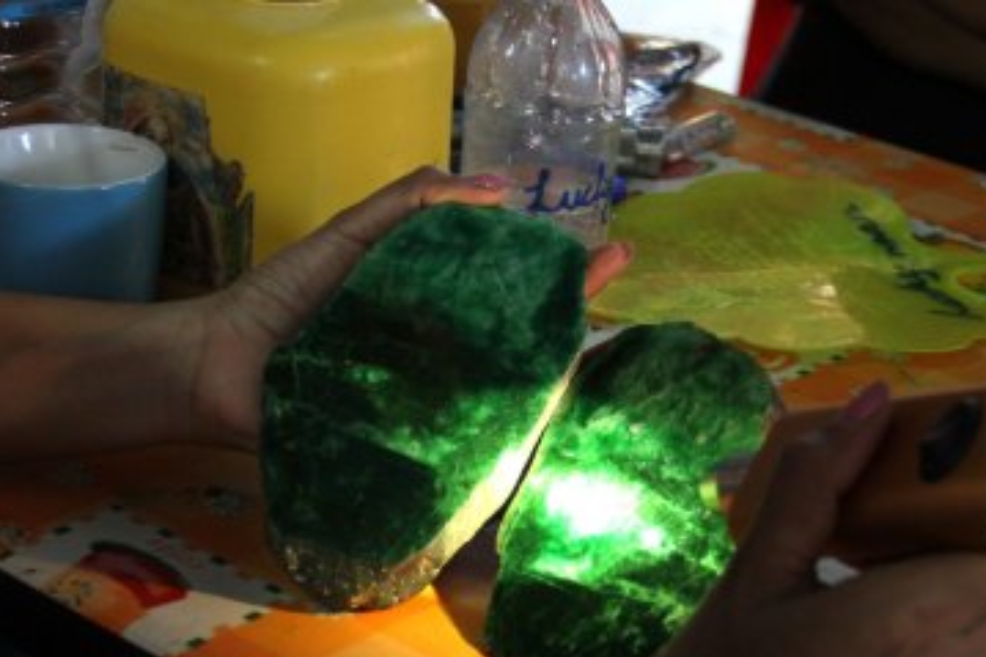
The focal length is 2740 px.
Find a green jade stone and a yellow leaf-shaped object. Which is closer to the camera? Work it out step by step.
Green jade stone: at (416, 399), depth ~ 92.4 cm
Yellow leaf-shaped object: at (817, 268), depth ~ 121.2 cm
Comparison: 92.4 < 121.2
Answer: green jade stone
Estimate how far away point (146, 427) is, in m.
1.009
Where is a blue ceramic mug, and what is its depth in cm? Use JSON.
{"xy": [50, 210], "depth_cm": 106.1}
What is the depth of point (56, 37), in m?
1.298
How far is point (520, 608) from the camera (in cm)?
91.8
